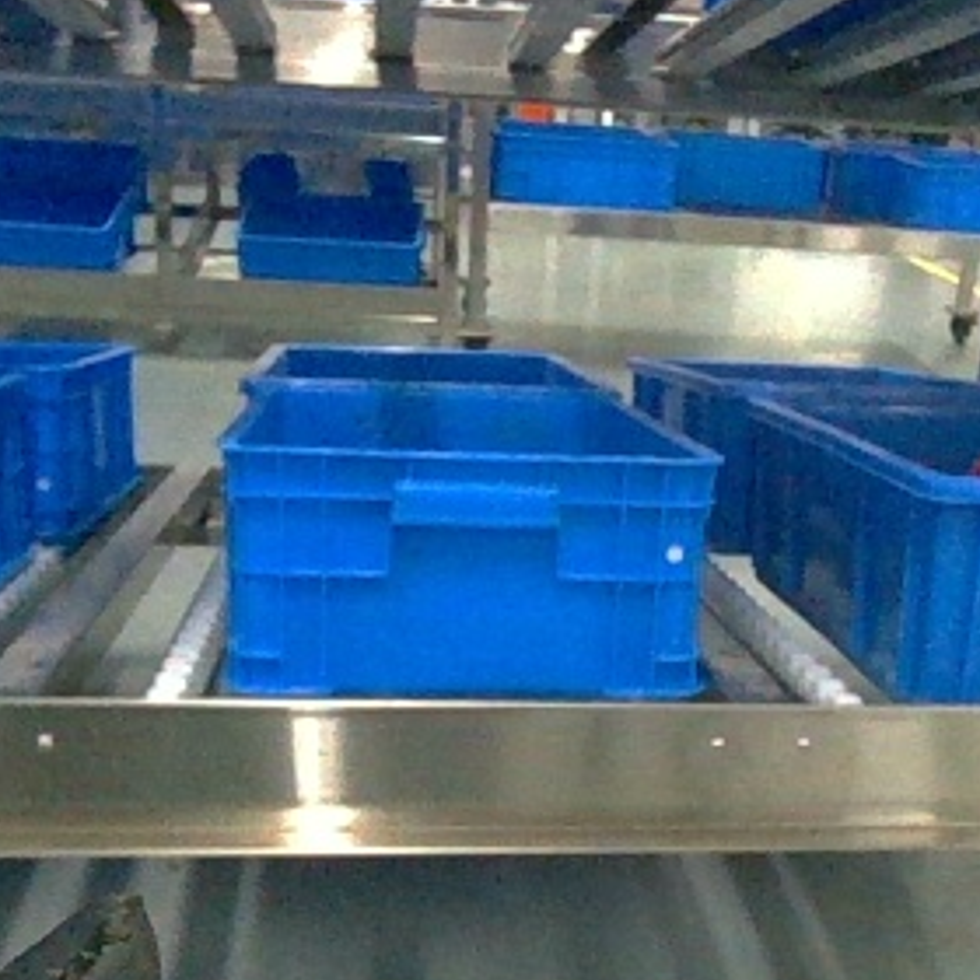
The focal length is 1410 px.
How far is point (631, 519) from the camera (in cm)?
93.2
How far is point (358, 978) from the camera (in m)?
1.246
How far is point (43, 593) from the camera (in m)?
1.283
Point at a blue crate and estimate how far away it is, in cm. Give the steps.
Pixel: (439, 540)
Endpoints: (228, 538), (700, 542)
Apparent span = √((700 − 228)² + (542 − 538)²) = 472 px
Actual span ≈ 30.8 cm
Depth = focal length × actual span ÷ apparent span = 1410 × 30.8 ÷ 472 = 92.0 cm
